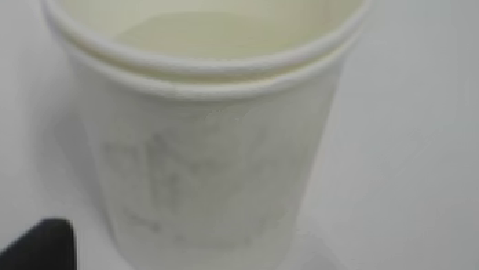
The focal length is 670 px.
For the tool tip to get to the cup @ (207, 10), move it 0.022 m to the left, 0.023 m up and 0.079 m forward.
